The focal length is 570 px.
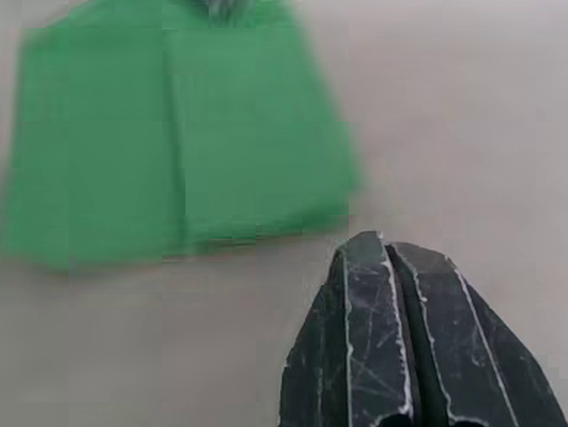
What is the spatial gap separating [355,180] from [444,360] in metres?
0.065

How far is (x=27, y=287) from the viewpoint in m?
0.111

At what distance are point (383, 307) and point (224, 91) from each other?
0.283ft

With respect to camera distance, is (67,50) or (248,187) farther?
(67,50)

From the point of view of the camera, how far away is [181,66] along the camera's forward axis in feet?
0.477

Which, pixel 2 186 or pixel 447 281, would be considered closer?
pixel 447 281

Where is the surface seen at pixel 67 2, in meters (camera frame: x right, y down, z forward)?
(-0.060, -0.059, 0.162)

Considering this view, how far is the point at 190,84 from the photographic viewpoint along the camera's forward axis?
0.142 metres

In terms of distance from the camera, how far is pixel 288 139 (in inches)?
5.19

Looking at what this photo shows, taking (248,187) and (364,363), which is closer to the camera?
(364,363)

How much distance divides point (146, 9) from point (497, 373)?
136mm

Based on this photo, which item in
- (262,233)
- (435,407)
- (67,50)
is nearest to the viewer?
(435,407)

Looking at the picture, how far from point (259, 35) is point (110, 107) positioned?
1.71 inches

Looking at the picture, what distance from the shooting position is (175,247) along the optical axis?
11.7cm

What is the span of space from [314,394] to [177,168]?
0.076 meters

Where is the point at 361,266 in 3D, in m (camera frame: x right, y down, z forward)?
(0.011, 0.007, 0.078)

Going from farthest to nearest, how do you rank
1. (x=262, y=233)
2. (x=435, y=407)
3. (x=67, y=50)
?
(x=67, y=50) > (x=262, y=233) > (x=435, y=407)

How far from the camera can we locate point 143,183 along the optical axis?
0.410ft

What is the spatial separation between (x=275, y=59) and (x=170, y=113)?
0.032 m

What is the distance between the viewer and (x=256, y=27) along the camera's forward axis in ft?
0.508

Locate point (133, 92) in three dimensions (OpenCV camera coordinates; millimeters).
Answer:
(-35, -29, 139)

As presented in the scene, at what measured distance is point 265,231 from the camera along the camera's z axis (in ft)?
0.388

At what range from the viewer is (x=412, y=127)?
0.433 feet
